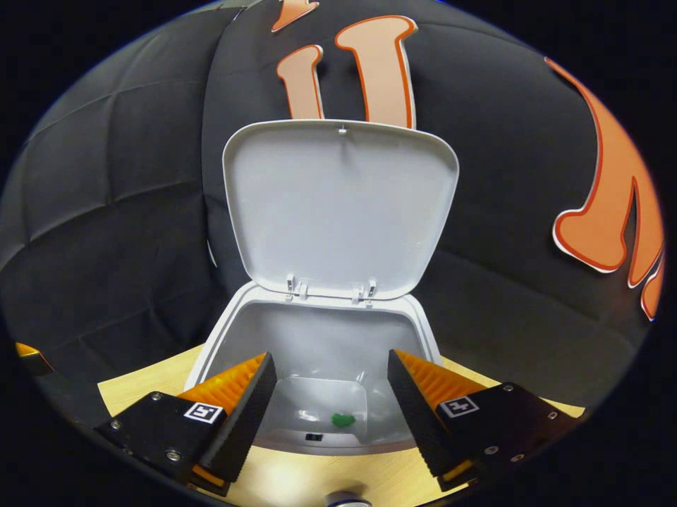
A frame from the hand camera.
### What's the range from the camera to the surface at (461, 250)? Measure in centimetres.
33.4

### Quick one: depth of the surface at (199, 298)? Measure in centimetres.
68.9

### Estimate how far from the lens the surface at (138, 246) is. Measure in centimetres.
50.0

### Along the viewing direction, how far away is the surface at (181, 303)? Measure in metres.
0.630

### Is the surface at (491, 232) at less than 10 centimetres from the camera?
no

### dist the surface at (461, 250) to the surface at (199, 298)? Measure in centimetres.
80.6

